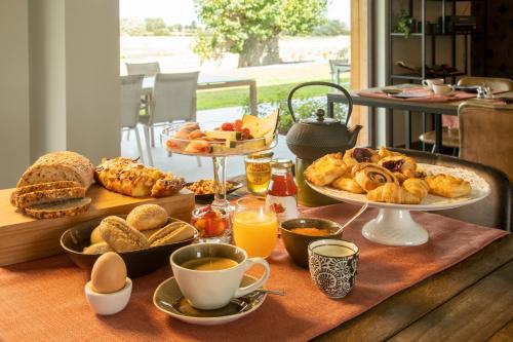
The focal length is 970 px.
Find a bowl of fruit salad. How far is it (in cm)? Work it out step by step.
Location: (222, 137)
Opposite edges: (163, 141), (275, 130)
Apparent size = sqrt((275 - 163)^2 + (141 - 130)^2) = 113 px
Actual size: about 20.0 cm
Distance from the camera = focal length * actual size / apparent size = 970 * 20.0 / 113 = 171.7 cm
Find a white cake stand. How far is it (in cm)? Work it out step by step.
Location: (399, 214)
Opposite edges: (317, 191), (489, 191)
Apparent size = 489 - 317 = 172 px
Actual size: about 28.8 cm
Distance from the camera = focal length * actual size / apparent size = 970 * 28.8 / 172 = 162.4 cm
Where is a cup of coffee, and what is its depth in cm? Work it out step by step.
Location: (213, 273)
Opposite edges: (172, 272), (268, 274)
Apparent size = sqrt((268 - 172)^2 + (274 - 272)^2) = 96 px
Actual size: about 12.9 cm
Distance from the camera = focal length * actual size / apparent size = 970 * 12.9 / 96 = 130.3 cm
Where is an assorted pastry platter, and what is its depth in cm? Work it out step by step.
Location: (393, 189)
Opposite edges: (305, 177), (483, 197)
Apparent size = sqrt((483 - 305)^2 + (197 - 177)^2) = 179 px
Actual size: about 30.1 cm
Distance from the camera = focal length * actual size / apparent size = 970 * 30.1 / 179 = 163.1 cm
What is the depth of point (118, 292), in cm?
133.2
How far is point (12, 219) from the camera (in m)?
1.501
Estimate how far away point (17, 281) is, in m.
1.446
